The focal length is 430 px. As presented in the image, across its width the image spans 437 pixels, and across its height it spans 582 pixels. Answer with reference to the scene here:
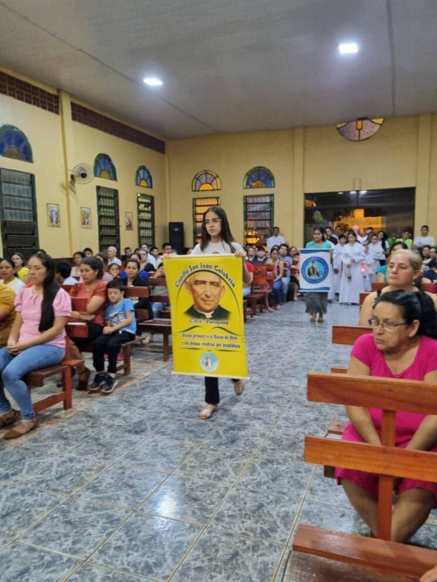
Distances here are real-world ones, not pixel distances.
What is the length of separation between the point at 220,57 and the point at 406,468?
26.1 ft

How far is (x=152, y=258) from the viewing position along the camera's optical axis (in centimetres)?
999

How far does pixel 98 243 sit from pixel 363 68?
696 cm

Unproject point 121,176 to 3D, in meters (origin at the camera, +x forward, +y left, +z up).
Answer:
(11.48, 2.62, 3.08)

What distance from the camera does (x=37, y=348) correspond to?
125 inches

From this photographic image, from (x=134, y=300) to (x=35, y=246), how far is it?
394cm

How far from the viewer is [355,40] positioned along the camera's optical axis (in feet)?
23.5

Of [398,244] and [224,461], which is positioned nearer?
[224,461]

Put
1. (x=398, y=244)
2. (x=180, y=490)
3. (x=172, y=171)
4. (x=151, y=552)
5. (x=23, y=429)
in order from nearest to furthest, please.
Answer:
(x=151, y=552) < (x=180, y=490) < (x=23, y=429) < (x=398, y=244) < (x=172, y=171)

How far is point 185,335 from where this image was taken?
3.08 metres

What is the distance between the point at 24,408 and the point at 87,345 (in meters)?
1.14

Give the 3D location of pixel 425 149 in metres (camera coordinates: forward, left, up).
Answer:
(11.55, -5.59, 3.83)

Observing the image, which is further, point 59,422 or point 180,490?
point 59,422

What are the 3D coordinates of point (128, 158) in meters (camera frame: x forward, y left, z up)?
(11.84, 2.49, 3.70)

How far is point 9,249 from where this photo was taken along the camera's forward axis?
8006 millimetres

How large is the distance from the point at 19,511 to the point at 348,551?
5.42 ft

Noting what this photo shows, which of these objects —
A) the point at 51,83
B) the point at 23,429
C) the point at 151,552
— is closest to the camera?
the point at 151,552

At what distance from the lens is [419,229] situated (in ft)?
38.8

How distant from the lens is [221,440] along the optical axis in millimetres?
2832

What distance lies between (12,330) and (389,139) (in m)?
11.6

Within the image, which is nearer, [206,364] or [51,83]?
[206,364]

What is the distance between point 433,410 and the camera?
1.26 metres

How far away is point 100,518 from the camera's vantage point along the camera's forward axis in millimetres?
2039
